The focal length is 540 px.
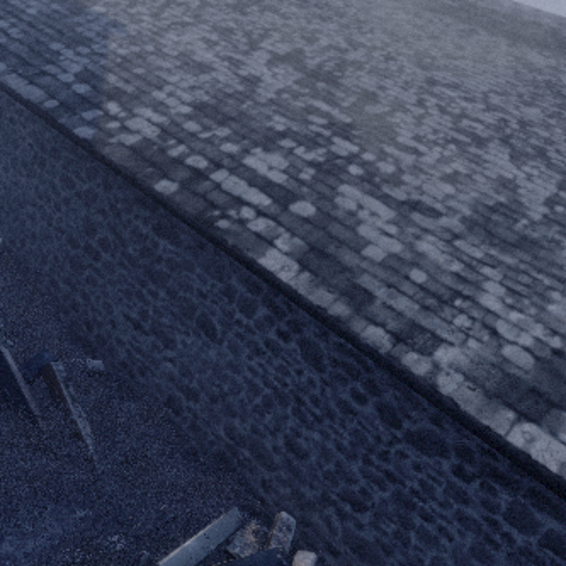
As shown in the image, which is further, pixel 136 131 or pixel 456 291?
pixel 136 131

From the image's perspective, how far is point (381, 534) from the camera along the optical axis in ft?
18.9

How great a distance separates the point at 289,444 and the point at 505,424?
8.50ft

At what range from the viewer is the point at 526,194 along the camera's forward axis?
285 inches

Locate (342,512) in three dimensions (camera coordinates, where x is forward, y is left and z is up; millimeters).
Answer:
(6052, -693, -2524)

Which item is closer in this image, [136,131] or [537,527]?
[537,527]

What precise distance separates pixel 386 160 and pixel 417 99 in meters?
1.95

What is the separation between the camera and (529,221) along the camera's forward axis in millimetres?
6840

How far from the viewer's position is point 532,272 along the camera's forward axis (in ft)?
20.4

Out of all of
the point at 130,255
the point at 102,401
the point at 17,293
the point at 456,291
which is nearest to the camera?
the point at 456,291

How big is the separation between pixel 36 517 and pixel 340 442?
3.03 m

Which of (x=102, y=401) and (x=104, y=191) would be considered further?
(x=104, y=191)

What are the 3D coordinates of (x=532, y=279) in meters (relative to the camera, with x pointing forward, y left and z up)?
(6.13, -2.99, 0.05)

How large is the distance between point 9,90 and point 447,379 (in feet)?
29.1

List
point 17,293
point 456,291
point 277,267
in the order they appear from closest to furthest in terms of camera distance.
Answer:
point 456,291, point 277,267, point 17,293

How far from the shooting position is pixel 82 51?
10679mm

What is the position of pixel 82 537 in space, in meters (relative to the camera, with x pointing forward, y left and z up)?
(5.53, 1.84, -2.39)

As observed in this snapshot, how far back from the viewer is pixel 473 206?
23.3 feet

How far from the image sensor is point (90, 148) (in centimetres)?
859

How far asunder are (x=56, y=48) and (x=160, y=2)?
2.57m

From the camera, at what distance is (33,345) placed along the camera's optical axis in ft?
25.3

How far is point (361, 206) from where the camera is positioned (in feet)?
23.6

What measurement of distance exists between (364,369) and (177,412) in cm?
289
